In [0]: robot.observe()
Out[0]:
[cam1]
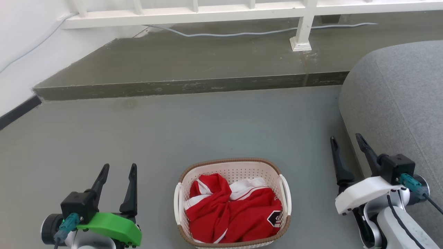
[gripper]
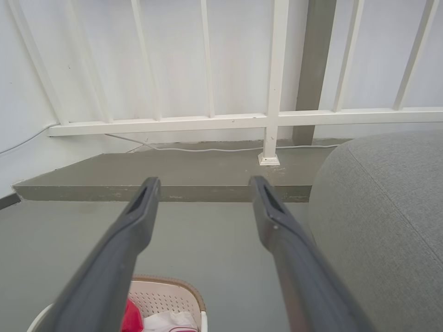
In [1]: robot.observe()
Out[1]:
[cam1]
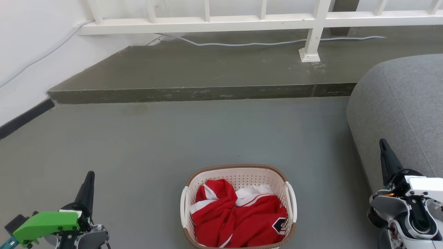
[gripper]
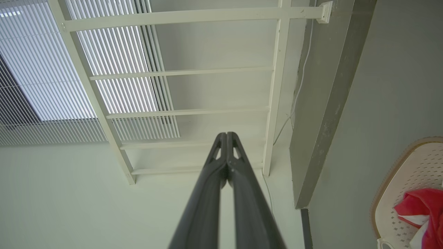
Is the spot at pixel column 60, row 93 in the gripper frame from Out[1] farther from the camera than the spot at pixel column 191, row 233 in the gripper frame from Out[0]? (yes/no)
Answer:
yes
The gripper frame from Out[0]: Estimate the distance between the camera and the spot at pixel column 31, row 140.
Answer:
~80.5 cm
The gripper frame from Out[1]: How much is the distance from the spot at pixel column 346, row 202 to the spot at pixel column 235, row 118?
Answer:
~70.3 cm
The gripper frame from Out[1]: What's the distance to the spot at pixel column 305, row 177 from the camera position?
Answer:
~89.5 cm
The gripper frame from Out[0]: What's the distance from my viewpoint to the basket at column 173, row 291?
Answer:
~43.3 cm
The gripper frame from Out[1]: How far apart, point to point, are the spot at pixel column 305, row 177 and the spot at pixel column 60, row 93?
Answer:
~153.0 cm
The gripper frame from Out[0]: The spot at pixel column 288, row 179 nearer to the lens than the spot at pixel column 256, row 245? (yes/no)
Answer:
no
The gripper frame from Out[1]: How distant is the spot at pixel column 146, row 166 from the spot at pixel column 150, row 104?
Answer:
~42.8 cm
